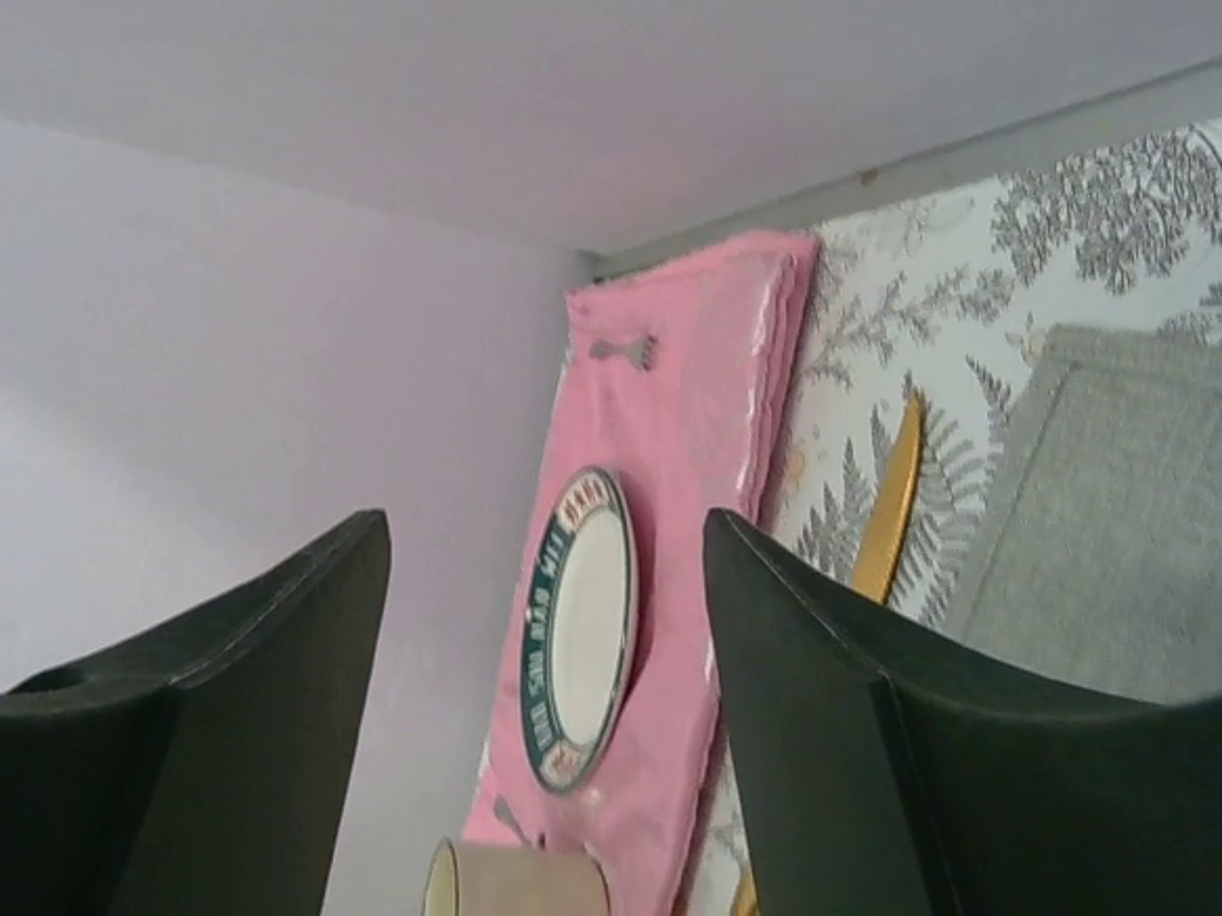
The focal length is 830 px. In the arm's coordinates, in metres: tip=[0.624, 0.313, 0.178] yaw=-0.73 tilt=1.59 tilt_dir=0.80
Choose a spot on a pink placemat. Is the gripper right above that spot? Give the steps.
Pink placemat: at (684, 428)
Going straight down, the gripper lands at: (1176, 656)
Gap right in the image ~ -0.173 m
Gap up in the image ~ 0.213 m
Image right, in the arm's axes = (cos(yaw), sin(yaw)) = (cos(-0.73), sin(-0.73)) = (0.745, -0.667)
Image up, in the arm's axes = (-sin(yaw), cos(yaw)) = (0.667, 0.745)
Move = gap right * image right + gap up * image up = -0.173 * (0.745, -0.667) + 0.213 * (0.667, 0.745) = (0.013, 0.274) m
New position = tip + move = (0.624, 0.313) + (0.013, 0.274) = (0.637, 0.587) m
Distance to move = sqrt(0.013**2 + 0.274**2) = 0.274 m
Lined up (within 0.02 m)? 0.274 >= 0.02, so no
